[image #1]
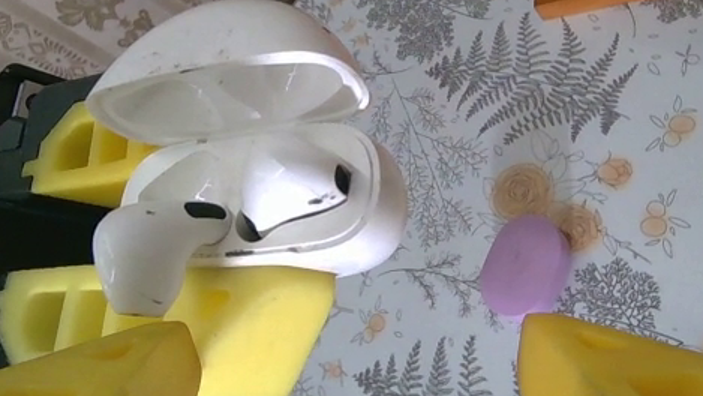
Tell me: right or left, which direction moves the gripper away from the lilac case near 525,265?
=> left
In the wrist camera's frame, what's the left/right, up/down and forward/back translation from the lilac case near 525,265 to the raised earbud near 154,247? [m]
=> left 0.126 meters, up 0.060 meters and back 0.234 meters
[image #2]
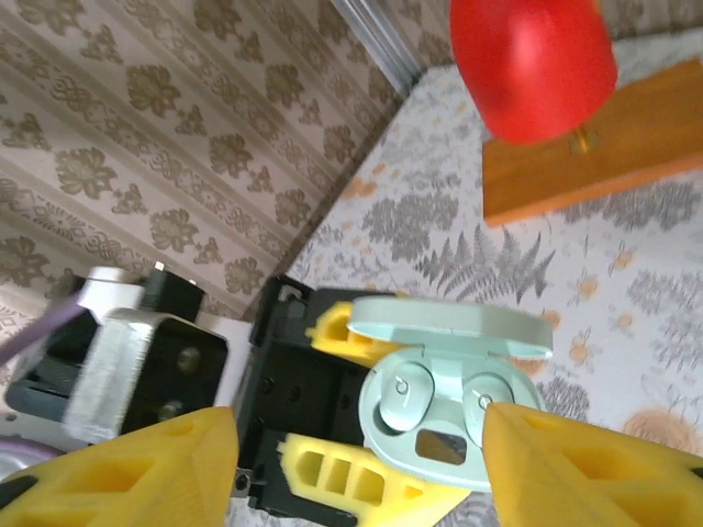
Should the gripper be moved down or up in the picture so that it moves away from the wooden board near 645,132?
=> down
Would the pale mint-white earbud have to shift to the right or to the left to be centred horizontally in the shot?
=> left
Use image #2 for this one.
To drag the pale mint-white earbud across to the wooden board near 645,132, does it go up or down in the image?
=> up
